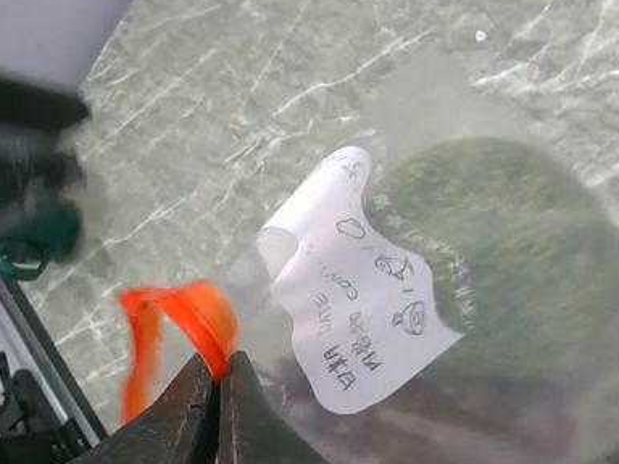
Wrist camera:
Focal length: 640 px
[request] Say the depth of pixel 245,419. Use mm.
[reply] about 96 millimeters
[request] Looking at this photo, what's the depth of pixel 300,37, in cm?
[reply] about 50.8 centimeters
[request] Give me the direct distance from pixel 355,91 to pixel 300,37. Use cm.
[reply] about 7.1 centimeters
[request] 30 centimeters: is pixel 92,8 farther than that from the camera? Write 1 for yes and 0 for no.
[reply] 1
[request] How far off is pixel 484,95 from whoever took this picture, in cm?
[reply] about 42.6 centimeters
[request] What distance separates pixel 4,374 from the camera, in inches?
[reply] about 23.7 inches
